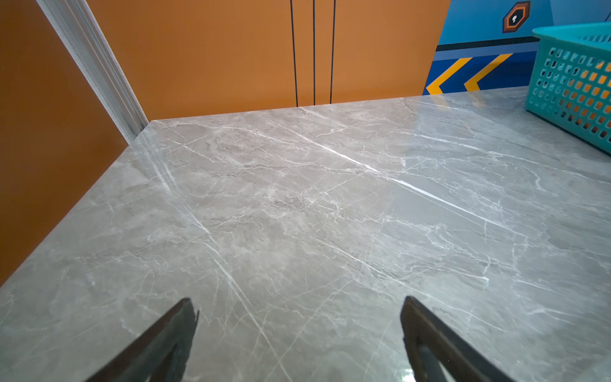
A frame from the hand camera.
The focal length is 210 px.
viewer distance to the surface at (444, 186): 10.0 inches.
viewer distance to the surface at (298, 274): 7.5 inches.
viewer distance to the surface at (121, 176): 12.1 inches.
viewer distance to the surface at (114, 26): 13.8 inches.
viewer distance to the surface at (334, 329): 6.2 inches.
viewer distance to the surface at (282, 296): 7.0 inches.
